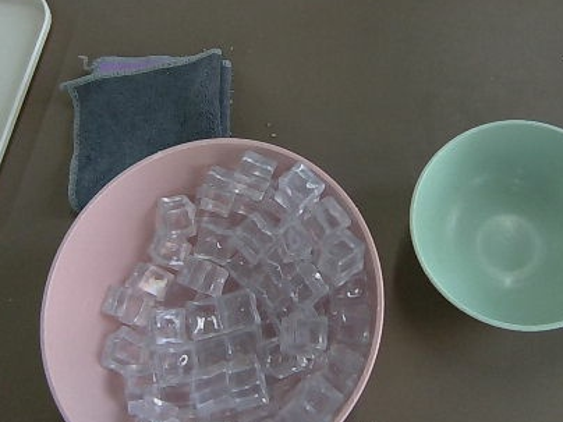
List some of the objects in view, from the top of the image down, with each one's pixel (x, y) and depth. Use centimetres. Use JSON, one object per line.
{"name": "gray cloth", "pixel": [127, 110], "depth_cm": 51.2}
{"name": "clear ice cube", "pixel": [298, 187], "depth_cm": 38.4}
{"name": "clear ice cube", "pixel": [174, 213], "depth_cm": 42.6}
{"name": "clear ice cube", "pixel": [166, 251], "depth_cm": 42.9}
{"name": "clear ice cube", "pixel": [340, 254], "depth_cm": 37.2}
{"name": "clear ice cube", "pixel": [202, 276], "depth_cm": 42.3}
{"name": "clear ice cube", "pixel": [152, 279], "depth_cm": 42.6}
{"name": "clear ice cube", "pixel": [131, 305], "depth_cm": 41.9}
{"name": "clear ice cube", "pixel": [237, 309], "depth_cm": 41.6}
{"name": "clear ice cube", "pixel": [166, 325], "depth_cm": 41.5}
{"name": "clear ice cube", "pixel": [126, 351], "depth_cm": 40.6}

